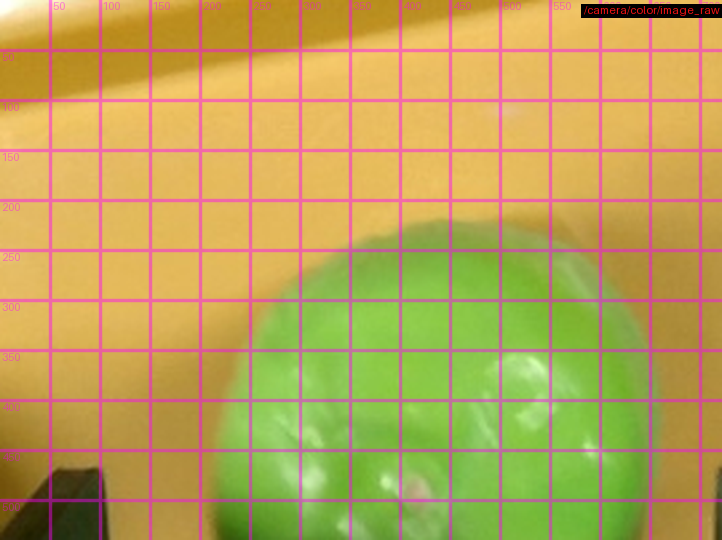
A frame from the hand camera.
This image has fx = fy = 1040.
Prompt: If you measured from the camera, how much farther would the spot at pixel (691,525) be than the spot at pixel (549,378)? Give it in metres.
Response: approx. 0.059 meters

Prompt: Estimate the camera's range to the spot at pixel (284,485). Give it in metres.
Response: approx. 0.154 meters

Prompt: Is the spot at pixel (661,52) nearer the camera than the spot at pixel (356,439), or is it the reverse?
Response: the spot at pixel (356,439)

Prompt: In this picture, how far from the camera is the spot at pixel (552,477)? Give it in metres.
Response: approx. 0.148 meters

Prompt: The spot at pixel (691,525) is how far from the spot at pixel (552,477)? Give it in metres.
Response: approx. 0.076 meters

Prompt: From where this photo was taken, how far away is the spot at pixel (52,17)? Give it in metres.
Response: approx. 0.186 meters

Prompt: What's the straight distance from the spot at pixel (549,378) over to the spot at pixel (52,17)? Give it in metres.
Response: approx. 0.108 meters

